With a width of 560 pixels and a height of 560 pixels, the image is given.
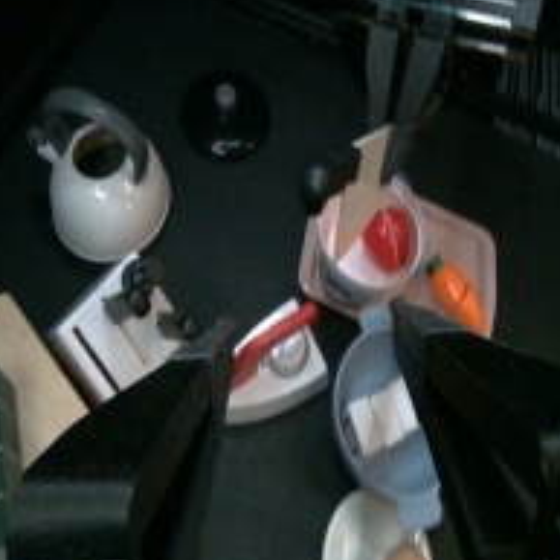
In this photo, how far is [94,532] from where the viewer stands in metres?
0.071

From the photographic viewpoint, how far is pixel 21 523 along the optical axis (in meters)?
0.072

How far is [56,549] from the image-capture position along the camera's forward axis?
0.234 ft

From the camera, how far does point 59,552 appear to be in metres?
0.071

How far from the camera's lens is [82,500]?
72mm

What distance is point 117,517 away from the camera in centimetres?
7.1
